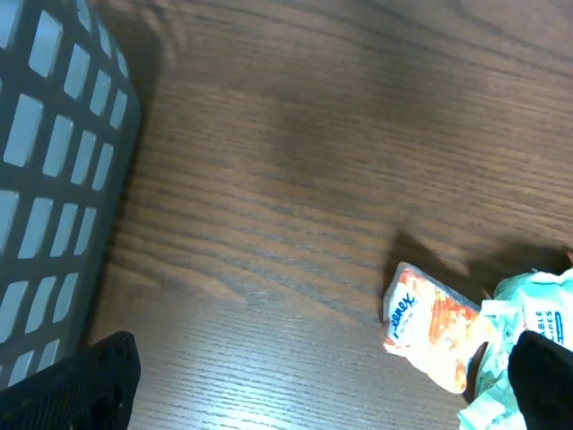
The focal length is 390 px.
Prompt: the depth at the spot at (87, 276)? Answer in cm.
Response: Close to 25.1 cm.

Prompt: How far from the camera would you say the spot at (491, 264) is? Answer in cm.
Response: Looks like 24.8 cm.

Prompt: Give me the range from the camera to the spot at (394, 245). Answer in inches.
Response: It's 10.0 in away.

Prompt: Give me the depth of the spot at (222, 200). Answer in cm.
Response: That's 26.7 cm.

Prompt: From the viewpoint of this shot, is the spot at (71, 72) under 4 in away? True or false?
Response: false

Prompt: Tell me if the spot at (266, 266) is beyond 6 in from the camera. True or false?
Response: true

